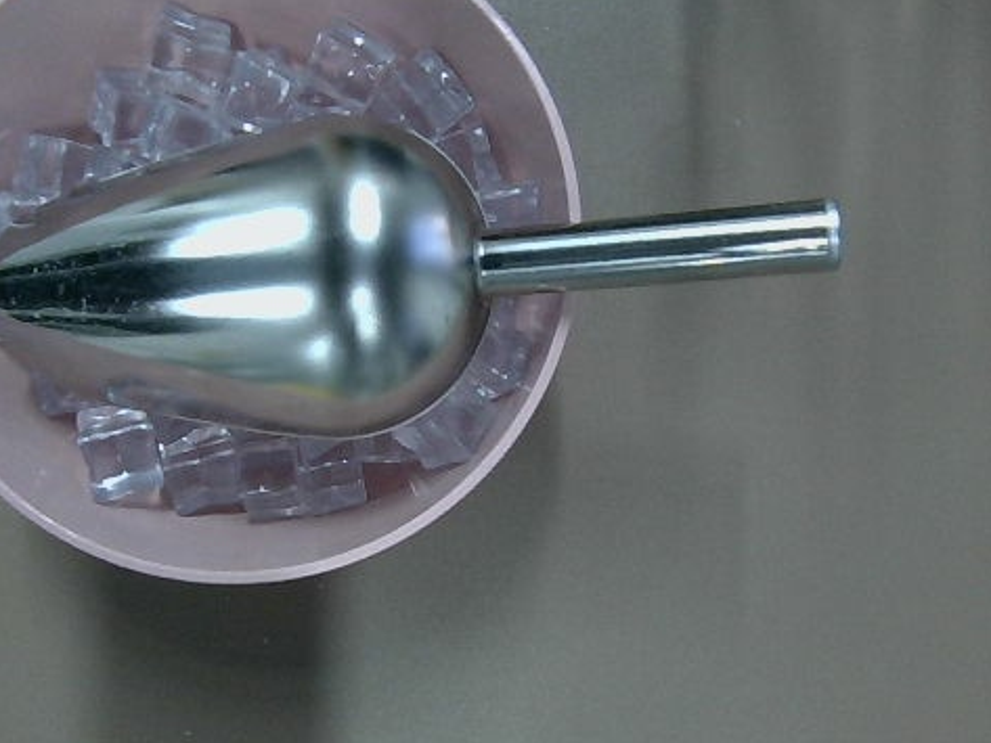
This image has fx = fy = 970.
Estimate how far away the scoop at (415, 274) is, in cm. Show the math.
True span ≈ 7.6 cm
Edge pixels: (377, 126), (446, 389)
Apparent span = sqrt((446 - 377)^2 + (389 - 126)^2) = 272 px
Depth = focal length * true span / apparent span = 970 * 7.6 / 272 = 27.1 cm
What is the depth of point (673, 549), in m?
0.369
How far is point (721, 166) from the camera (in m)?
0.373
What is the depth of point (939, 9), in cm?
37.4
